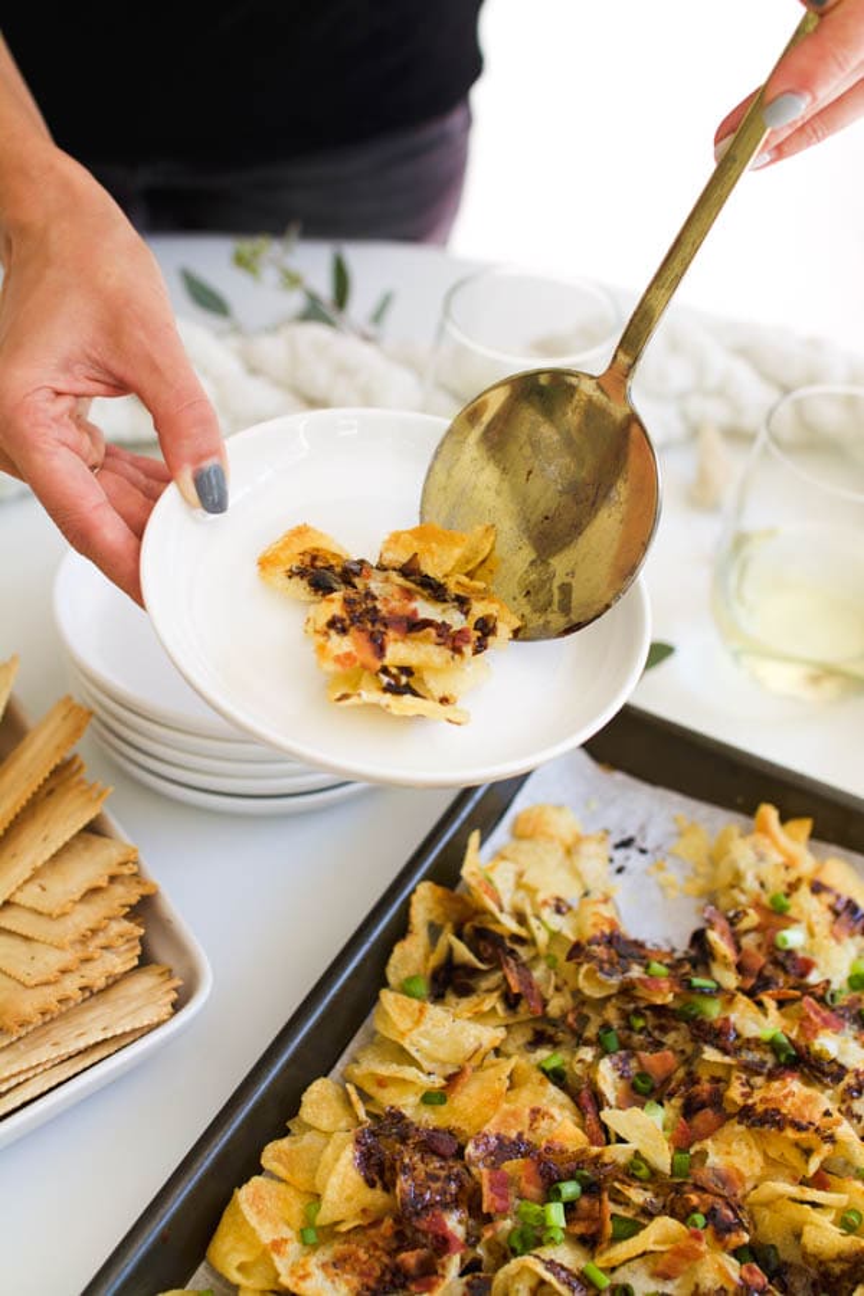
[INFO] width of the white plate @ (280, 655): 15.7 cm
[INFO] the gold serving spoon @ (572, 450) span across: 6.7 cm
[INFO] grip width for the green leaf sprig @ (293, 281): 4.5 cm
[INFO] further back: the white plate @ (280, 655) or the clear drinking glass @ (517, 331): the clear drinking glass
